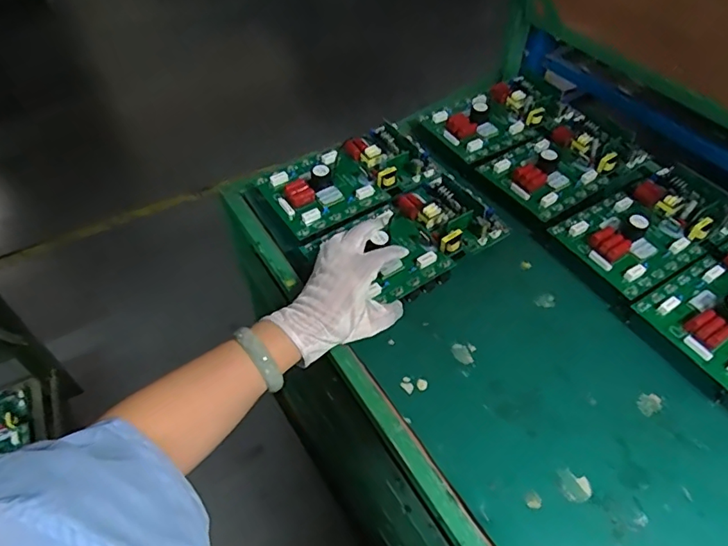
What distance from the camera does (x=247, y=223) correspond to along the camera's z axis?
62.4cm

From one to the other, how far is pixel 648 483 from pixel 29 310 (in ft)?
4.765

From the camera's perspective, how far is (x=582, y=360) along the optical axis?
521mm

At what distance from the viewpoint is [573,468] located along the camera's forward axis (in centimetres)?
45.1

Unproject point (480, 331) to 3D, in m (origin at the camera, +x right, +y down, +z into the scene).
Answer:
(0.129, 0.064, 0.543)

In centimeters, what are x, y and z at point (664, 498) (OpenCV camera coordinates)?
(26.5, 19.9, 43.5)

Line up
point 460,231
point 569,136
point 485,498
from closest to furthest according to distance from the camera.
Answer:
point 485,498
point 460,231
point 569,136

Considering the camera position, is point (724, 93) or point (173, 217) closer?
point (724, 93)

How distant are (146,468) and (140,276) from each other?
1.253 m

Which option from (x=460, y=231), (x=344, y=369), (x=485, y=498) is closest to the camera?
(x=485, y=498)

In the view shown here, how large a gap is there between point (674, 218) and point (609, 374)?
0.233m

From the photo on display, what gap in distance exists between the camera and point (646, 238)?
0.598 meters

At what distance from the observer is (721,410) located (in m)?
0.484

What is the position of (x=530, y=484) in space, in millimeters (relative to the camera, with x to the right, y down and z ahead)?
(149, 189, 442)

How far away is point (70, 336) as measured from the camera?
126.6cm

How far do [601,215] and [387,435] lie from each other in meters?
0.386

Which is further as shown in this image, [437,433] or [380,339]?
[380,339]

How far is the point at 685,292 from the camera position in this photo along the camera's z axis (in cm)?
53.7

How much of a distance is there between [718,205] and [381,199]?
0.403 metres

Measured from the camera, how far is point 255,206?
0.651m

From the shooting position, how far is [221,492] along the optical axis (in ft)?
3.385

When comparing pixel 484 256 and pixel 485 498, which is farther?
pixel 484 256

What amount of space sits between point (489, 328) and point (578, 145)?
0.320 m
